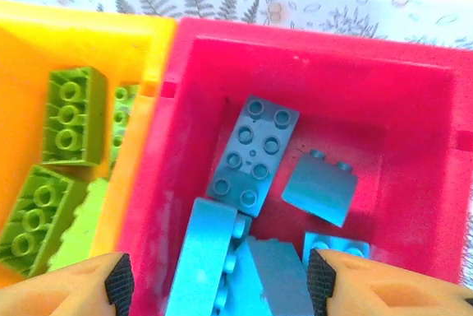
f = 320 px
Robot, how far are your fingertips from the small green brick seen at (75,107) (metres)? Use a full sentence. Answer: The distance from the fingertips to the small green brick seen at (75,107) is 0.159 metres.
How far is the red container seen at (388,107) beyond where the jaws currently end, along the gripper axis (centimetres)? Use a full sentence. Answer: The axial distance from the jaws to the red container seen at (388,107) is 8.1 centimetres.
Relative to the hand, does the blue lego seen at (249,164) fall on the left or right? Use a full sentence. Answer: Measured against the claw, the blue lego seen at (249,164) lies right.
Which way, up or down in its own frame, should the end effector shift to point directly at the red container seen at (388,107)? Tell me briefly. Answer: It's up in the gripper's frame.
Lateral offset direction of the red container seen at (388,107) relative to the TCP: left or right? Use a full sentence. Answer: In this image, the red container seen at (388,107) sits on the gripper's right.
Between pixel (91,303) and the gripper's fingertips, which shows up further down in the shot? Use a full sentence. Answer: In the shot, pixel (91,303) appears further down.
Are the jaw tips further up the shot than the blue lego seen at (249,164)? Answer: No.
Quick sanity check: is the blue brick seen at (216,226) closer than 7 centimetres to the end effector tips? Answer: yes
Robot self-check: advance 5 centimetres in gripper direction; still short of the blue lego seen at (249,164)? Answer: yes
